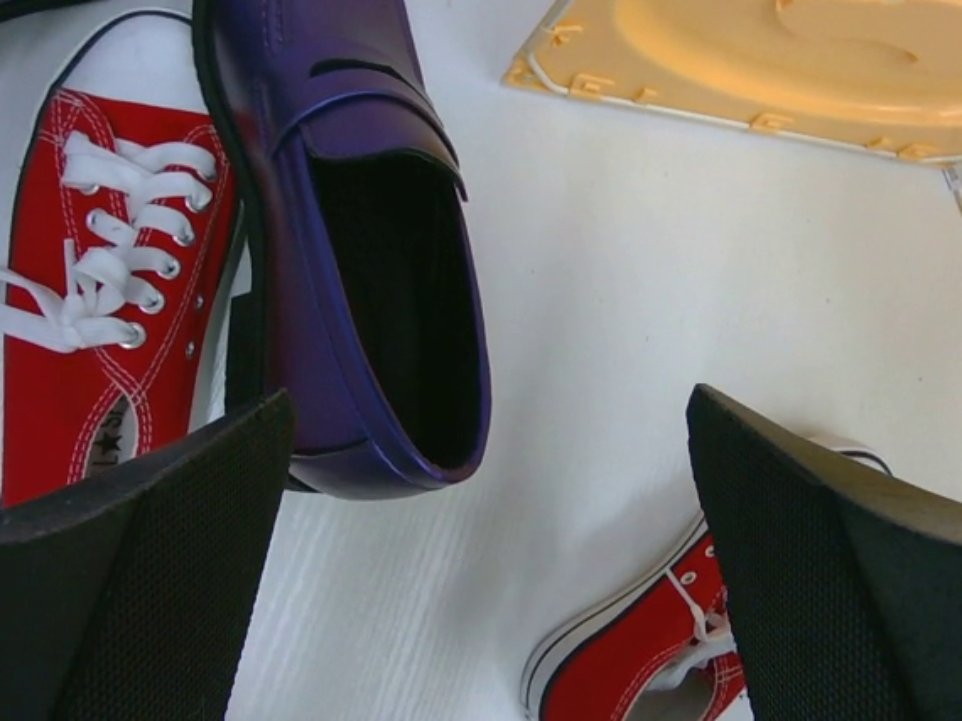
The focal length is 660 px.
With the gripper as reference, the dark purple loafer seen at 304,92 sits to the left.
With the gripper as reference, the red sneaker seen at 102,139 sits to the left.
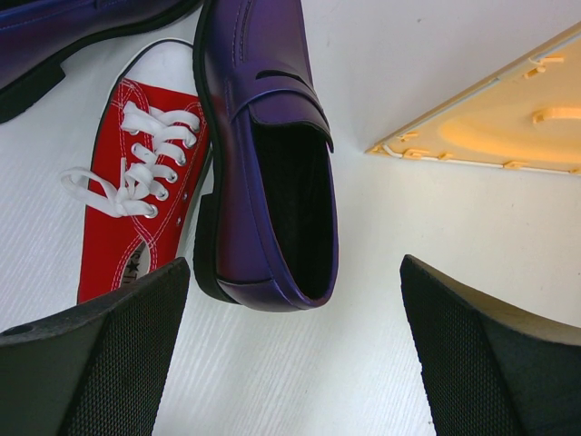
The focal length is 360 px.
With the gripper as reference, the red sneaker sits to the left.
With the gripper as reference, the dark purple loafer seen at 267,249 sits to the left.
